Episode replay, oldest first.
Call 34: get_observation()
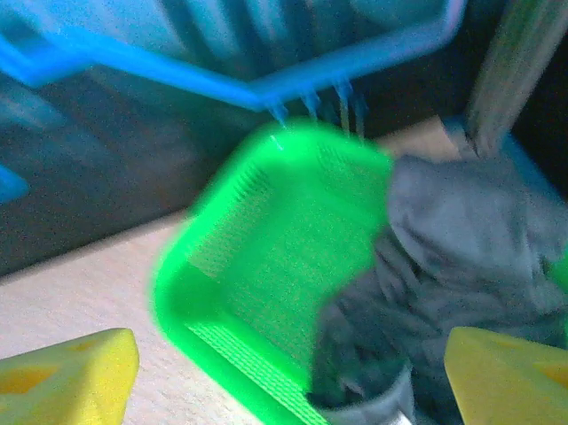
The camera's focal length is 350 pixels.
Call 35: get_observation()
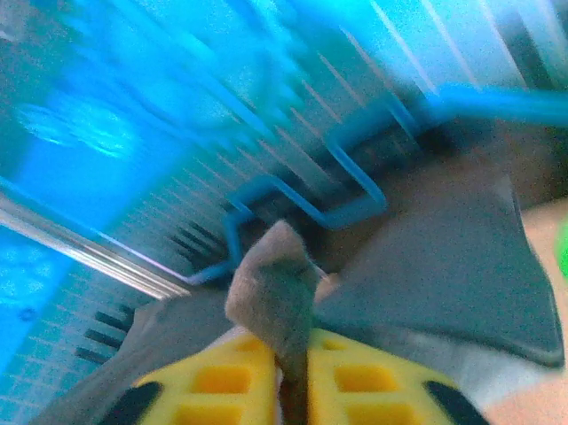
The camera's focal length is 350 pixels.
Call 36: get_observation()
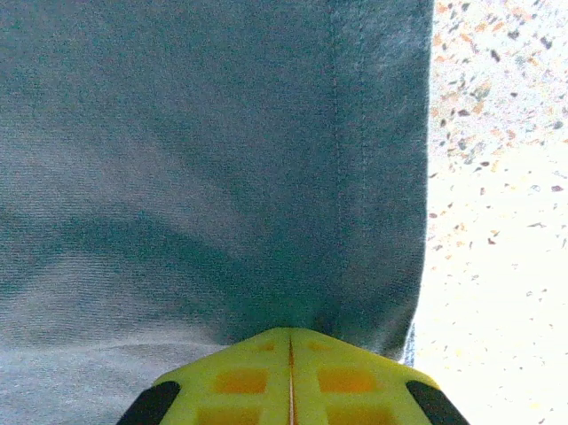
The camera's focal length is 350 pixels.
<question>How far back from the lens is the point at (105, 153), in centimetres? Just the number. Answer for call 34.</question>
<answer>35.8</answer>
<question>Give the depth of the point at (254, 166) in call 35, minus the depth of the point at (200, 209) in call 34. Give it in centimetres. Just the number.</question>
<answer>18.4</answer>
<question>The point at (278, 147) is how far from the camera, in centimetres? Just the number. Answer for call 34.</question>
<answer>38.3</answer>
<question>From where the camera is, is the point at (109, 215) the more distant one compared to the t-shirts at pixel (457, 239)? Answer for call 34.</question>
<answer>yes</answer>
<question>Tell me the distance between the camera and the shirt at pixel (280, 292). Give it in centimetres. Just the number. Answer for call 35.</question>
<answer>7.9</answer>
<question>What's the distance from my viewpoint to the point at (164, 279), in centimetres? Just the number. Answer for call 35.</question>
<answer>93.5</answer>
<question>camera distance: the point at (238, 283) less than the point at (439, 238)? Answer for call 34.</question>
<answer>no</answer>
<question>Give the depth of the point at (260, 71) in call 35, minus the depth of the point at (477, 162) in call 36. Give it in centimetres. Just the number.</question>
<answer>32.5</answer>
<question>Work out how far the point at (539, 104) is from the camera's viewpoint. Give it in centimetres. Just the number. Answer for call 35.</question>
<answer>38.6</answer>
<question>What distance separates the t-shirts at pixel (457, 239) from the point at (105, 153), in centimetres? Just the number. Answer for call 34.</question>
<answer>35.1</answer>
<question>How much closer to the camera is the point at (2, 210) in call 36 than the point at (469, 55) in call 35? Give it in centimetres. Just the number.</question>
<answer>26.9</answer>
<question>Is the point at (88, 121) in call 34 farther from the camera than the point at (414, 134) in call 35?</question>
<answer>no</answer>
